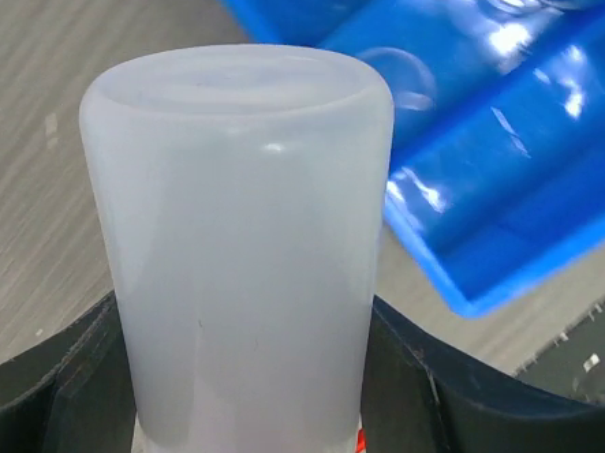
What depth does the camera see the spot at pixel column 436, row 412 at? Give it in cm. approximately 7 cm
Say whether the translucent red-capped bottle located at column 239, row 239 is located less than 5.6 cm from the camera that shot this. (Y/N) N
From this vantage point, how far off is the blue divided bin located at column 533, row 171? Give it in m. approximately 0.38 m
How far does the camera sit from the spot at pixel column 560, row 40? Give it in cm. approximately 35 cm
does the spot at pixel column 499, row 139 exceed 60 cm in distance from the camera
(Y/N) N
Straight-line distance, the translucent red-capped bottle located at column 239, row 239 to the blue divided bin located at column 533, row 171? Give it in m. approximately 0.34 m
